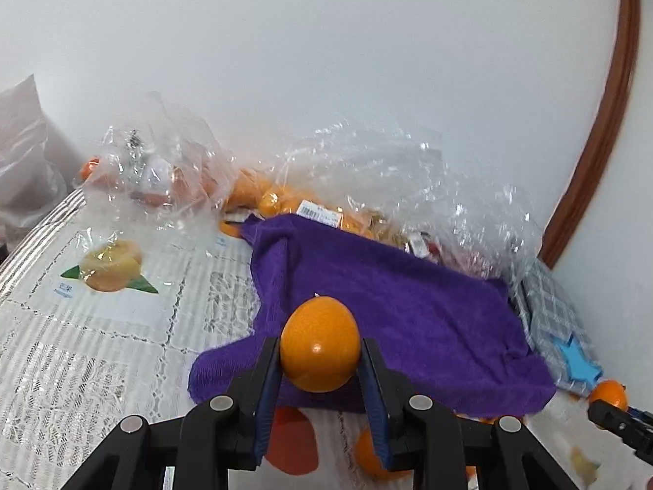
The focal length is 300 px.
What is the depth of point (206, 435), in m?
0.063
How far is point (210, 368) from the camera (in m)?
0.163
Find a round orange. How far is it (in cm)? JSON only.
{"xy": [320, 336], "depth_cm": 10.4}
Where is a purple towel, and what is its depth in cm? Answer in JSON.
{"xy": [446, 327], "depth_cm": 32.6}
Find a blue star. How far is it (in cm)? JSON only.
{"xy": [569, 350], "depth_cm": 37.5}
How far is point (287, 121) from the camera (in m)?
0.419
